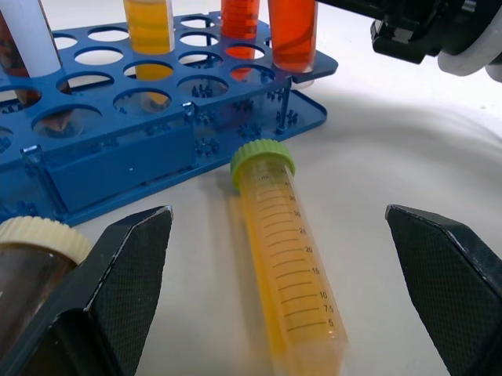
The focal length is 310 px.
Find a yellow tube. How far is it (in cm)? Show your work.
Pixel: (282, 262)
Endpoints: (255, 266), (318, 253)
Apparent size = √((318 − 255)² + (266 − 253)²) = 64 px
Actual size ≈ 2.8 cm
Depth = focal length × actual size ÷ apparent size = 310 × 2.8 ÷ 64 = 13.6 cm
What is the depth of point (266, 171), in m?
0.164
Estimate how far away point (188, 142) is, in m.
0.175
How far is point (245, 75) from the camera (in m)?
0.207
